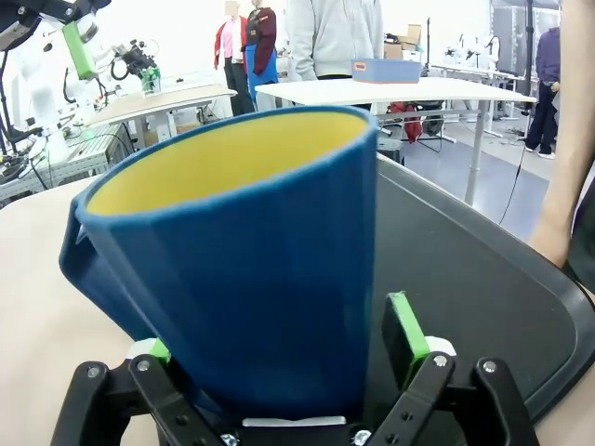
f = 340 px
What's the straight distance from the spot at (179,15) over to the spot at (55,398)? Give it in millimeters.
3997 mm

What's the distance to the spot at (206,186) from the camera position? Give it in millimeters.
117 mm

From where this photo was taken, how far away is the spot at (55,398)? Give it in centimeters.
13.9 cm

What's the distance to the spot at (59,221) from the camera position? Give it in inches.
13.1 in

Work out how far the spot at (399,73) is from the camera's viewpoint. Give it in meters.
1.234 m

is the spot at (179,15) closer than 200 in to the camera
yes

